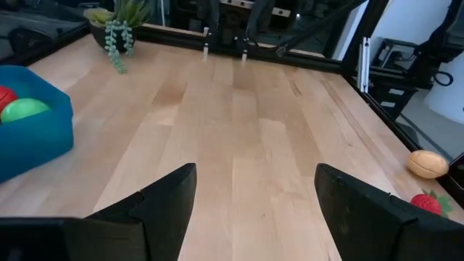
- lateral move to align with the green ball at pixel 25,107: Left: 0.249 m
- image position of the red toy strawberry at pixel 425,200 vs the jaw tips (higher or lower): Lower
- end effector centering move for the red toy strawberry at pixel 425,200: Right: 0.224 m / down: 0.120 m
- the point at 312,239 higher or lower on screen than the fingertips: Lower
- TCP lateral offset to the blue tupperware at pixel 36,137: Left: 0.218 m
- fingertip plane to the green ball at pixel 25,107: 0.161 m
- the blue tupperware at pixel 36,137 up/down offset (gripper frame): Down: 0.032 m
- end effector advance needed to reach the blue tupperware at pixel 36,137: 0.130 m
